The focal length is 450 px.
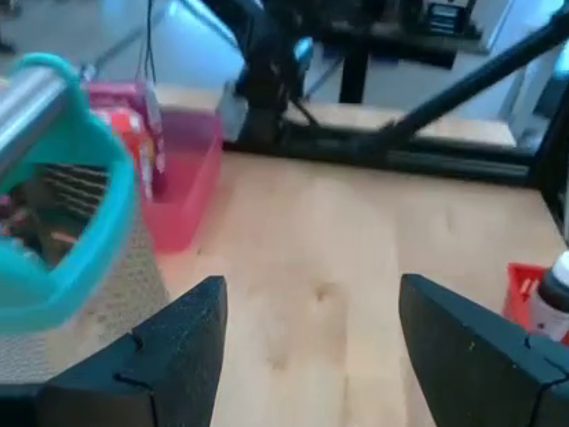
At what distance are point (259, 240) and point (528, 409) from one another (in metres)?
0.408

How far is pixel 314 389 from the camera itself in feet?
1.119

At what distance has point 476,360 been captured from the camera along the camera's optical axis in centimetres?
7.5

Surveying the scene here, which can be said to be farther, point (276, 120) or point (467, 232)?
point (276, 120)

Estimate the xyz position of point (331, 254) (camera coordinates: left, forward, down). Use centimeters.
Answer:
(-4.7, 45.7, 4.1)

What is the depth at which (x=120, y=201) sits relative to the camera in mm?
207

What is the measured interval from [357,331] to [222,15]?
38.5 centimetres

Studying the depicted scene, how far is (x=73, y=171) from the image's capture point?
23.8cm

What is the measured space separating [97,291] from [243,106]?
1.488ft

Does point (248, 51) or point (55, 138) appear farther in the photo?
point (248, 51)

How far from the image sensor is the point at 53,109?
19.6cm

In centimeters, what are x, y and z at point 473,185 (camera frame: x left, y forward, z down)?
(-23.7, 56.8, -3.6)

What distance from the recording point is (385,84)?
57.20 inches

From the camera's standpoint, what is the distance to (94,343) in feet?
0.645

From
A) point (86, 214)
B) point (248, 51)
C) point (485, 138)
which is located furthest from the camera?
point (485, 138)

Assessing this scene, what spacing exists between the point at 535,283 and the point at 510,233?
135 millimetres

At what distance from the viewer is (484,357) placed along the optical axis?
0.072 meters

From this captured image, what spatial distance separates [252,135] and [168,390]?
536 millimetres

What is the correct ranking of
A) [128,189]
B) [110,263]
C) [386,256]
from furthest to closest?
[386,256] > [128,189] > [110,263]

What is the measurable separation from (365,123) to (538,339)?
628mm

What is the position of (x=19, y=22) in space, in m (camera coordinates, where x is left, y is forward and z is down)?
(2.090, 3.422, -1.508)

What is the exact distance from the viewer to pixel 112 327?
0.691ft

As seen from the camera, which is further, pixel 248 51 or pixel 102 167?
pixel 248 51
